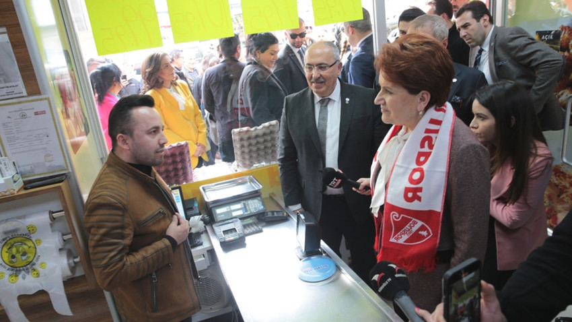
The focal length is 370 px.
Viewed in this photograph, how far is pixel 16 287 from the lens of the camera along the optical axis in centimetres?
167

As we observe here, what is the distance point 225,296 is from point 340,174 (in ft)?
4.38

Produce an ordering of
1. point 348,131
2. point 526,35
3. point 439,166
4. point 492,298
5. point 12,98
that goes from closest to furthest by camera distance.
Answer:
point 492,298, point 439,166, point 12,98, point 348,131, point 526,35

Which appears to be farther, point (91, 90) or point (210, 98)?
point (210, 98)

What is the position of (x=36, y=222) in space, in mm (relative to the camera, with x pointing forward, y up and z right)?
(1685, -282, -1143)

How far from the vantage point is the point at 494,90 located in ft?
6.35

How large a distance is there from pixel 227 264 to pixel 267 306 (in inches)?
17.0

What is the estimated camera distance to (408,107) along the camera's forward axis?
1.49m

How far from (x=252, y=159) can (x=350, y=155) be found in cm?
87

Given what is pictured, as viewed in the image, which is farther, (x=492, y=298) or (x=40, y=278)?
(x=40, y=278)

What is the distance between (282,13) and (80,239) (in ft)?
6.38

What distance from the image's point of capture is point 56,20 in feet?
6.97

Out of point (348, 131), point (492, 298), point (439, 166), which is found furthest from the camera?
point (348, 131)

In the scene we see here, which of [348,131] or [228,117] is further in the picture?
[228,117]

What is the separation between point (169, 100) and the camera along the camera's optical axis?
2686 millimetres

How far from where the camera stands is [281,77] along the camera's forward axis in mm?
2982

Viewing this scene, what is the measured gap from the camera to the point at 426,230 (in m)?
1.48

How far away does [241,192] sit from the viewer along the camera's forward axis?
249 cm

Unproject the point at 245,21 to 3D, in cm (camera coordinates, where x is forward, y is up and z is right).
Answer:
(259, 98, -29)

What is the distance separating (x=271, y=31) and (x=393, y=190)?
1.65 m

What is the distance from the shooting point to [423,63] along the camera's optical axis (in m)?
1.40

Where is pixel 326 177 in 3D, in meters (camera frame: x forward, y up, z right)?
(2.00, -0.09, 0.22)

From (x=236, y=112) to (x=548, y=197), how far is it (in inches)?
116
